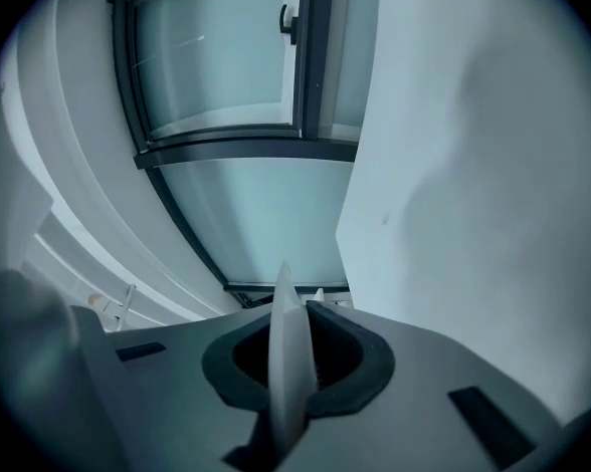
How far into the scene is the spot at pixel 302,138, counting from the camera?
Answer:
Maybe 52.9 cm.
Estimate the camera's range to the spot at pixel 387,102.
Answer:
Roughly 20.7 cm from the viewpoint.
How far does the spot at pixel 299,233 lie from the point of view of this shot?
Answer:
The camera is 106.4 cm from the spot at pixel 299,233.
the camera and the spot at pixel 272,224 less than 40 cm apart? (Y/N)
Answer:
N
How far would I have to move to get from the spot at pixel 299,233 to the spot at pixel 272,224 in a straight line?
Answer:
Around 19.6 cm.
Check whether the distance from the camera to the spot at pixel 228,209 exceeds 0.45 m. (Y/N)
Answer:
Y
